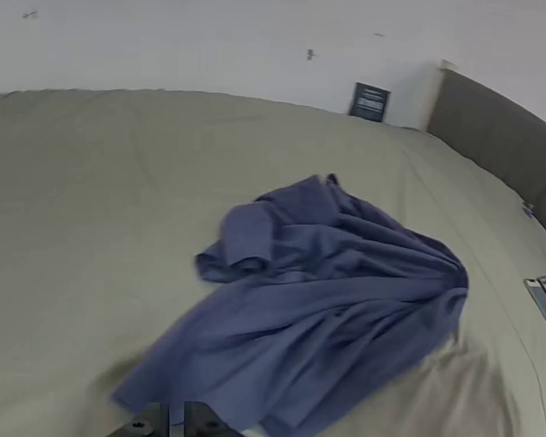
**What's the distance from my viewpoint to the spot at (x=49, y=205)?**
37.4 centimetres.

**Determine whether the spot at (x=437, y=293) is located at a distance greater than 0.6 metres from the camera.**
No.

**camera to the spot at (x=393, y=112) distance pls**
139.3 centimetres.

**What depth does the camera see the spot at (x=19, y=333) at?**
22.2 centimetres.

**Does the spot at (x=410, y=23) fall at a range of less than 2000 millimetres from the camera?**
Yes.

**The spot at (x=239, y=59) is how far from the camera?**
109.1 centimetres.

